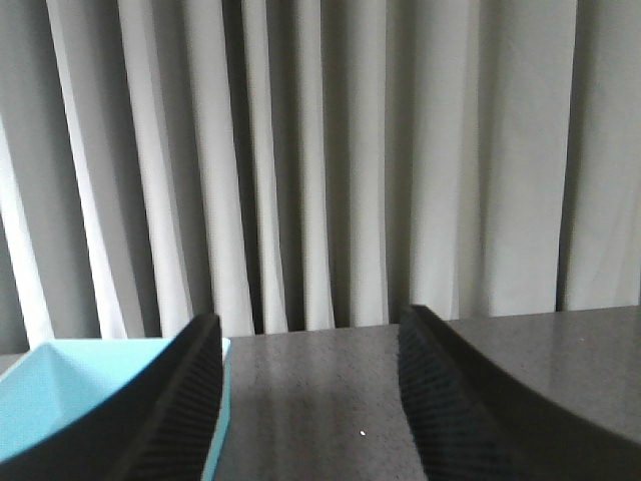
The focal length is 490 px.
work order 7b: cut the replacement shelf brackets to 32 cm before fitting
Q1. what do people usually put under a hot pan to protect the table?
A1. a trivet or heat mat

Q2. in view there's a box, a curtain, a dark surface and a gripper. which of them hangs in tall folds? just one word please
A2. curtain

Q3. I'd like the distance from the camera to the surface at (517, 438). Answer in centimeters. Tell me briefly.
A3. Around 6.7 cm.

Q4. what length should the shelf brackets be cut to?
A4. they should be cut to 32 cm.

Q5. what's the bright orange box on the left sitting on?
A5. the box is light blue, on a dark grey surface

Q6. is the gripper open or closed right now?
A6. the gripper is open.

